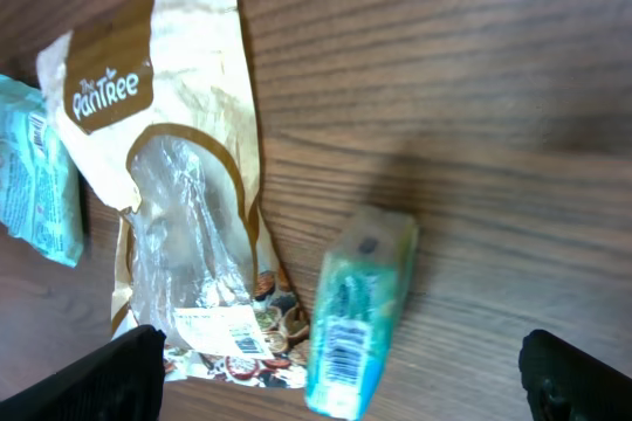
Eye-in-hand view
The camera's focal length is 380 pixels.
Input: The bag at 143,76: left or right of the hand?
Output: Left
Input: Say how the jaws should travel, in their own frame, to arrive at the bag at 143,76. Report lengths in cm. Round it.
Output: 10 cm to the left, 5 cm up and 11 cm forward
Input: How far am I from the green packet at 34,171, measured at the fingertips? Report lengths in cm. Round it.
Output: 29 cm
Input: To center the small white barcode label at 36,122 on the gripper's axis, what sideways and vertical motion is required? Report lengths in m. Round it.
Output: 0.21 m to the left and 0.02 m up
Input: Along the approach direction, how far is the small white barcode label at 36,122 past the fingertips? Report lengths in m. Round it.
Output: 0.17 m
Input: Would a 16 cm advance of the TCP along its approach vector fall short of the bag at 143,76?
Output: No
